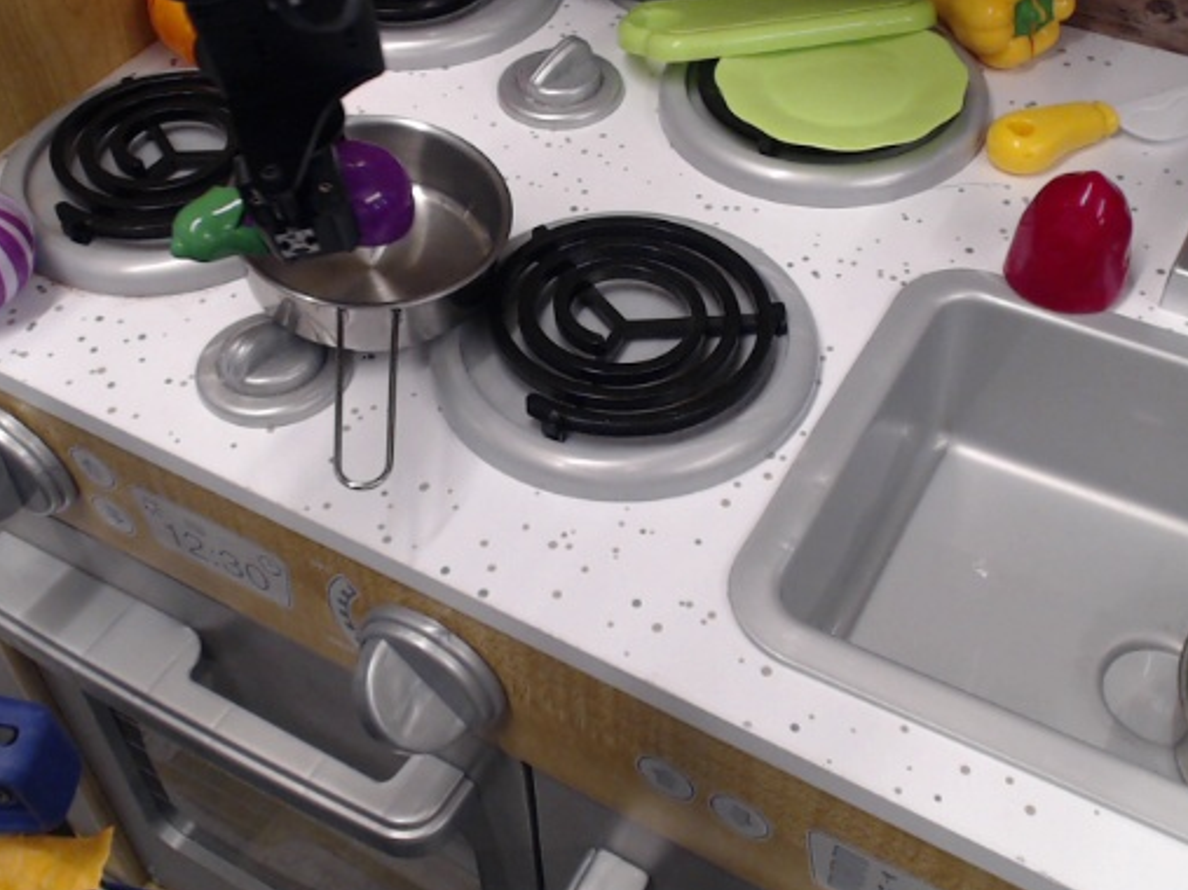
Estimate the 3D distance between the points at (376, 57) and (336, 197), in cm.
4.3
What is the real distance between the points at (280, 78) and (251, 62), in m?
0.01
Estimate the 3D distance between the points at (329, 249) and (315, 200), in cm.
3.7
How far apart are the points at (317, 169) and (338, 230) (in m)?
0.04
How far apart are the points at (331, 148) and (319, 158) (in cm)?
0.6
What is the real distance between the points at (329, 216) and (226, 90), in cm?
5.3
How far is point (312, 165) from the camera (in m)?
0.41
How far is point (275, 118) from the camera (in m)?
0.40
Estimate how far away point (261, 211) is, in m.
0.42
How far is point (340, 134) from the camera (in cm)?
47.7
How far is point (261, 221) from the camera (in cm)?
42.0
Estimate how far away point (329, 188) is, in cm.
41.3
